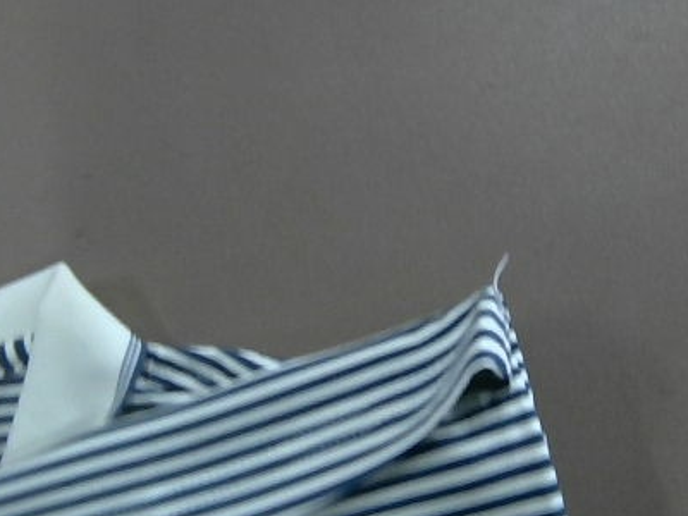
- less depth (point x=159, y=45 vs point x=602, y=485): point x=602, y=485
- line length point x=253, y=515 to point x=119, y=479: 4.7 cm
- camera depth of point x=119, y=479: 25.6 cm
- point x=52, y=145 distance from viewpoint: 29.3 cm
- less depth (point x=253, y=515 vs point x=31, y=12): point x=253, y=515
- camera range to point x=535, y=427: 21.6 cm
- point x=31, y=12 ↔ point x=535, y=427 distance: 23.8 cm
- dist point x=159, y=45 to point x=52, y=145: 5.4 cm
